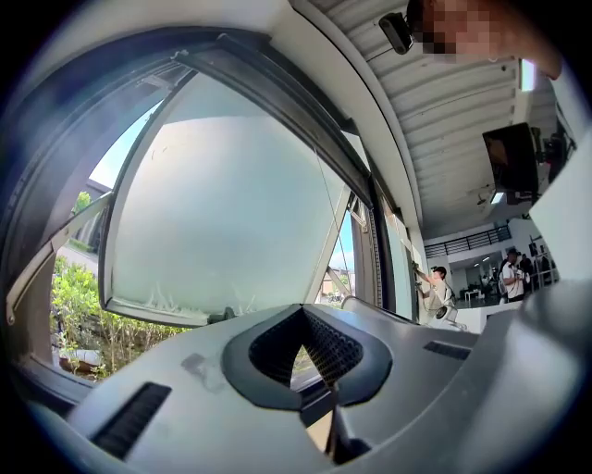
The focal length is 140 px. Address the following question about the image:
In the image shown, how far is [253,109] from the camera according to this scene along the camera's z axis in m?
0.367

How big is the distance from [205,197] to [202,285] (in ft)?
0.857

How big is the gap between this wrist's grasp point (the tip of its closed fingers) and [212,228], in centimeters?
37.4

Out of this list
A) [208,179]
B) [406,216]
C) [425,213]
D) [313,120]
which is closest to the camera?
[208,179]

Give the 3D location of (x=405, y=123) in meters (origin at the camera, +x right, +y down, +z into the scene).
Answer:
(1.173, -1.241, 1.061)

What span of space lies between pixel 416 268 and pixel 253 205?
9.881 feet

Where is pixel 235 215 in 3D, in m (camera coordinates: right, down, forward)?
(-0.195, -0.064, 0.406)

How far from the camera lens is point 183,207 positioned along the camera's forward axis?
311 millimetres

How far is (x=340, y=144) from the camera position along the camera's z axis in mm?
510

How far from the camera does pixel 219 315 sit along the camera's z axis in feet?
1.294

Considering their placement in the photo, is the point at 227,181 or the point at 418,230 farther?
the point at 418,230

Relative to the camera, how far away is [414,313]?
1473 millimetres

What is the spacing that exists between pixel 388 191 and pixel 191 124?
2100 millimetres

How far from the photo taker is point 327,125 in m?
0.442

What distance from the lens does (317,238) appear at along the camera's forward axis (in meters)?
0.640

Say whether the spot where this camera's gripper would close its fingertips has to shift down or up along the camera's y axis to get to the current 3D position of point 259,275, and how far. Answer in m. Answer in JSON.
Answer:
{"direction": "down", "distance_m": 0.089}

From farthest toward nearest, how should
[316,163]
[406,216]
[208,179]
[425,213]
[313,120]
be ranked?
[425,213], [406,216], [316,163], [313,120], [208,179]

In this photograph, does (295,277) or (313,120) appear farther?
(295,277)

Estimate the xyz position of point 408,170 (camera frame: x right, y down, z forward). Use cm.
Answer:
(138.5, -83.0, 141.3)

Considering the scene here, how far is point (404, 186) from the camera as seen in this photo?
5.063 feet

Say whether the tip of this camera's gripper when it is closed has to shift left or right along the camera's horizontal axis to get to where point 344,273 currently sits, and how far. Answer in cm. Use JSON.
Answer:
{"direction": "right", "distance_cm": 19.9}

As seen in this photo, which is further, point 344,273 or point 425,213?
point 425,213

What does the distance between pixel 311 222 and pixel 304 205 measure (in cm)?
8.0

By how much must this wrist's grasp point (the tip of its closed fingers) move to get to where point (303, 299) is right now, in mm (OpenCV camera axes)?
(16, 250, 525)

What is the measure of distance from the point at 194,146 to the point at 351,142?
37.48 inches

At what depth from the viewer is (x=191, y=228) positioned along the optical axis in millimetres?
331

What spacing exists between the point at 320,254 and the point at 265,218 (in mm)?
326
